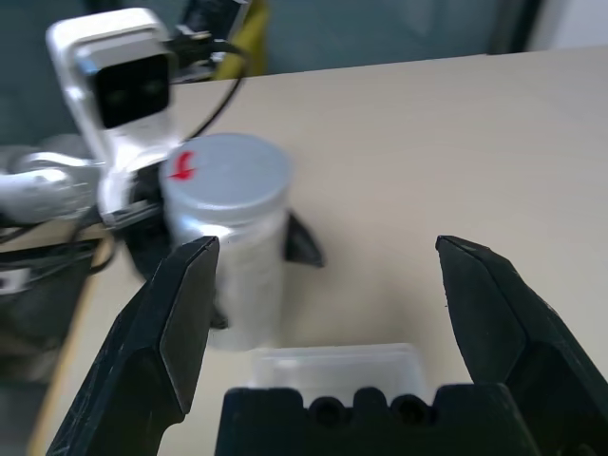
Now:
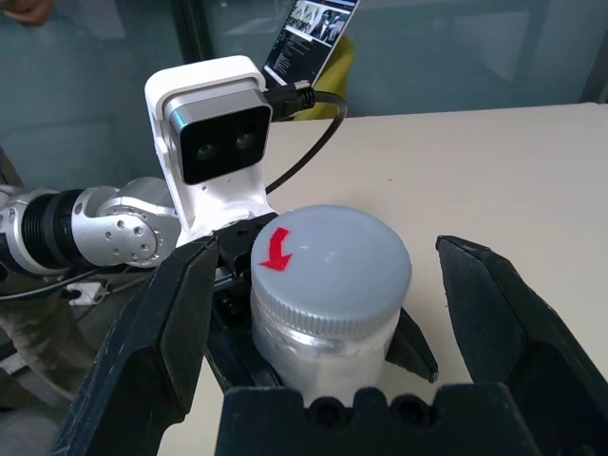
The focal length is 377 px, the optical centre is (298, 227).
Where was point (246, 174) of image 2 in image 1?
[161, 121]
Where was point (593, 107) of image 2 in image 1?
[487, 58]
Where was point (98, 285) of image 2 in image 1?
[27, 270]
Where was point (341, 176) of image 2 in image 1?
[264, 132]
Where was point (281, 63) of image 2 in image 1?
[199, 21]
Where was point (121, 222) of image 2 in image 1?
[40, 178]
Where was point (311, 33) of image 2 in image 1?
out of view
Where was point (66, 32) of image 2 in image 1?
out of view
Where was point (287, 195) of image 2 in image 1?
hidden
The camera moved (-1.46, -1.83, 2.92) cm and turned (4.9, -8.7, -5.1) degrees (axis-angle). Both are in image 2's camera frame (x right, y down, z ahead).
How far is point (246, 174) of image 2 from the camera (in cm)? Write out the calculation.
Match in image 1: (161, 121)
Lens distortion: small
Corrected for the turn = (161, 121) rotated by (-4.9, 8.7, 5.1) degrees = (233, 150)
Disparity in y = 150 - 174 = -24 px
Pixels from centre = 150 - 227 = -77 px
Depth = (focal length * move down - pixels from centre * move ahead) / disparity = (377 * (-1.83) - (-77) * 2.92) / (-24) = (-689.91 - (-224.84)) / (-24) = -465.07 / (-24) = 19.4 cm
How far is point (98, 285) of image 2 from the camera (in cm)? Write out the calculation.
Match in image 1: (27, 270)
Lens distortion: small
Corrected for the turn = (27, 270) rotated by (-4.9, 8.7, 5.1) degrees = (100, 278)
Disparity in y = 278 - 285 = -7 px, too small to triangulate
Depth: about 107.9 cm
